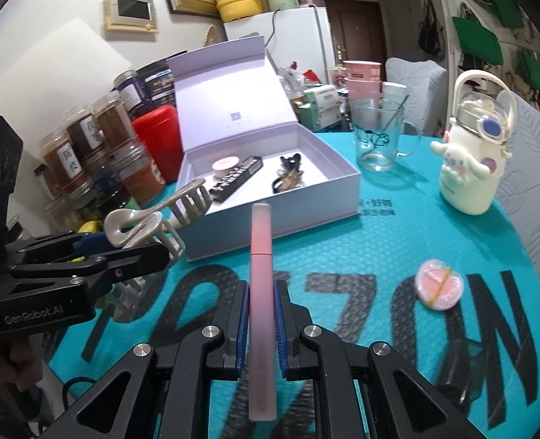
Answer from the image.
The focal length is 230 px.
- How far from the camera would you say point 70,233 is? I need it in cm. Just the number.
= 13.3
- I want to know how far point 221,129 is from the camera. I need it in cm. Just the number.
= 39.4
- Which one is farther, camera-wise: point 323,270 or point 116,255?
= point 323,270
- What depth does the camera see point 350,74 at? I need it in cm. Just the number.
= 40.4
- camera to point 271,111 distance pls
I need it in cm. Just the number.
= 40.2
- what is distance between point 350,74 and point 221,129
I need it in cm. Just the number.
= 31.2
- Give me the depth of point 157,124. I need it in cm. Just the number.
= 35.8
